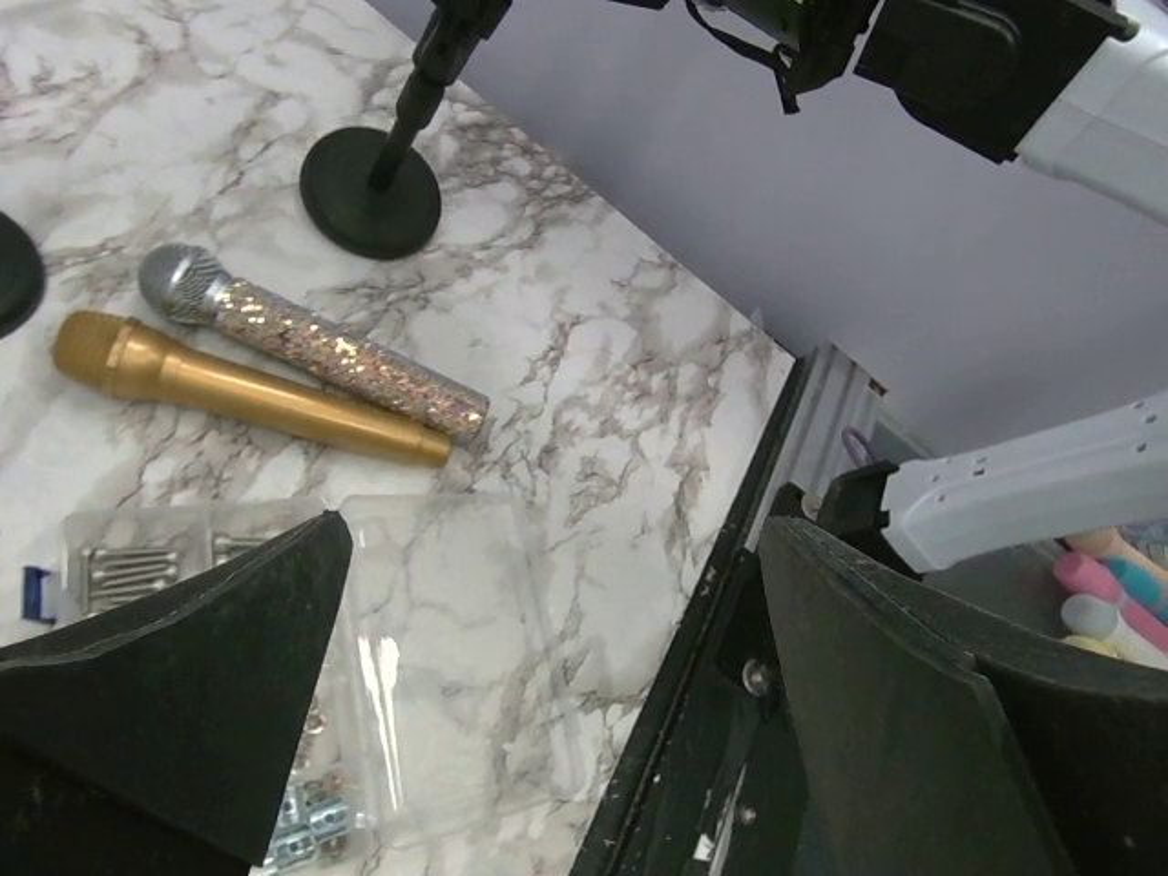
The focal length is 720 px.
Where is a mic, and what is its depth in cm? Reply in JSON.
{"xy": [185, 283], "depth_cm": 43.8}
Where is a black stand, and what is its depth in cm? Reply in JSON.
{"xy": [371, 196], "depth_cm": 55.4}
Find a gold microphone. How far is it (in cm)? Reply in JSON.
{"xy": [112, 354], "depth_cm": 40.0}
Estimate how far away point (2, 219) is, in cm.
43.2
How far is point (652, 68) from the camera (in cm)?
65.9
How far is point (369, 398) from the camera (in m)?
0.487
